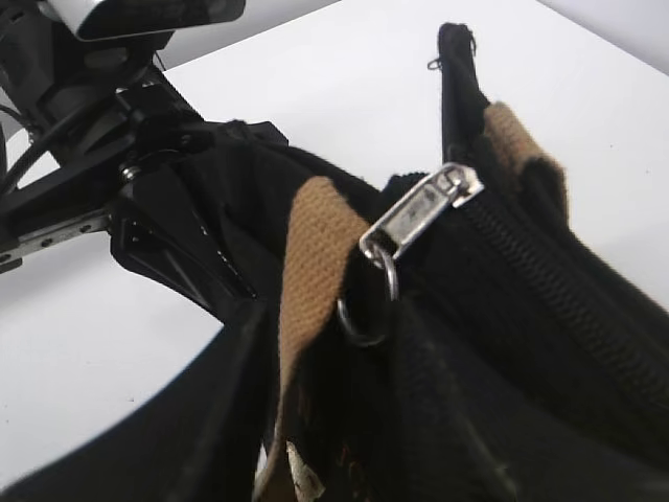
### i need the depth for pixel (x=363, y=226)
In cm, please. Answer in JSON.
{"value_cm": 11.2}

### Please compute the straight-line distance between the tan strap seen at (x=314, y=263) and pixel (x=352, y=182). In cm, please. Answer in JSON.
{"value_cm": 2.2}

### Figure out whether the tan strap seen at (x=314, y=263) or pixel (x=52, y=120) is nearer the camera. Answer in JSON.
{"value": "tan strap seen at (x=314, y=263)"}

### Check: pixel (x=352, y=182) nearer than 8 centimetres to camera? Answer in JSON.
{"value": false}

